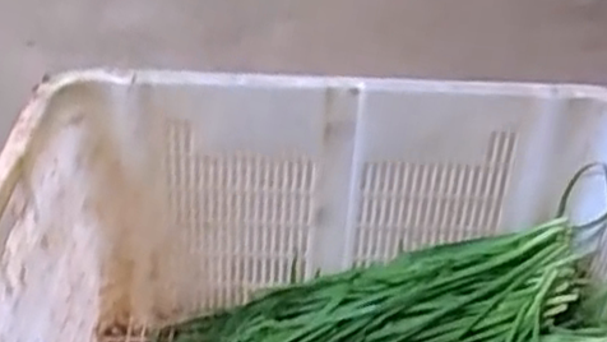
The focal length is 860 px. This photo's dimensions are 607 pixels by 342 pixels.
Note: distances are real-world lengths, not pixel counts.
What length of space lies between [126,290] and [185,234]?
117 mm

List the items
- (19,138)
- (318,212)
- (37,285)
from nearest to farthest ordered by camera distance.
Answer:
(19,138), (37,285), (318,212)

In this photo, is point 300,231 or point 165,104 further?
point 300,231

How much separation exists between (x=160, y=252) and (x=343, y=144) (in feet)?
0.89

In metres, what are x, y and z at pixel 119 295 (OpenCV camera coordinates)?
(-0.239, 0.161, 1.102)

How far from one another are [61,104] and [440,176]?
44.1cm

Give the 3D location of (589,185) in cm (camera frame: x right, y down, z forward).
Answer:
(32.7, 1.7, 99.4)

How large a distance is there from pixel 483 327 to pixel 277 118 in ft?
1.07

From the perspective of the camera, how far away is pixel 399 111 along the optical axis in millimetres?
978

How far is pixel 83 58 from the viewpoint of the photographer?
1.82m

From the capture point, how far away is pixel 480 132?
0.99 metres

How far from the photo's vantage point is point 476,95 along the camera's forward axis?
3.199 feet

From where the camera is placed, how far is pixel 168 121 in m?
0.98

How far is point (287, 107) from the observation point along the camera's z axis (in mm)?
971

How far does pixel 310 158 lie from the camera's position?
1.01 meters

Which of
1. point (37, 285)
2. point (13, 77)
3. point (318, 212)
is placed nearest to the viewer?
point (37, 285)

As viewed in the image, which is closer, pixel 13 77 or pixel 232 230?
pixel 232 230

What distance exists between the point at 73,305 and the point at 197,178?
8.10 inches

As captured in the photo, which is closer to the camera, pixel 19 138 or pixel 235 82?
pixel 19 138

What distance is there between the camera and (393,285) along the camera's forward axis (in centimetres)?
100.7

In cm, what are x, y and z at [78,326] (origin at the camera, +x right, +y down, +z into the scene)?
(-26.2, 18.0, 98.7)

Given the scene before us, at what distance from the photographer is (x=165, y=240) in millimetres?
1063

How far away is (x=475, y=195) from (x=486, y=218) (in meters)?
0.04
